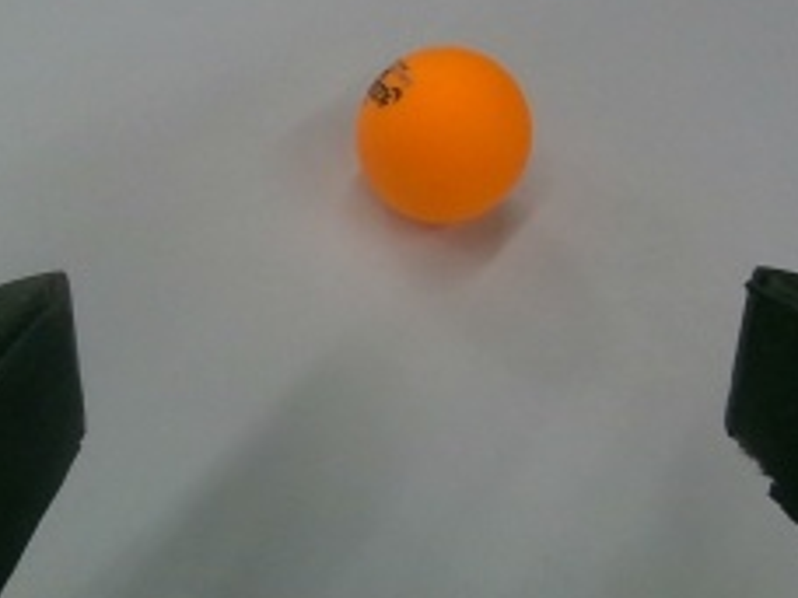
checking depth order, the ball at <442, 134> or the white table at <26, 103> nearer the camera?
the ball

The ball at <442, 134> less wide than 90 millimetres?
yes

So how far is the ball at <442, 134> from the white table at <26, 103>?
10.9 centimetres

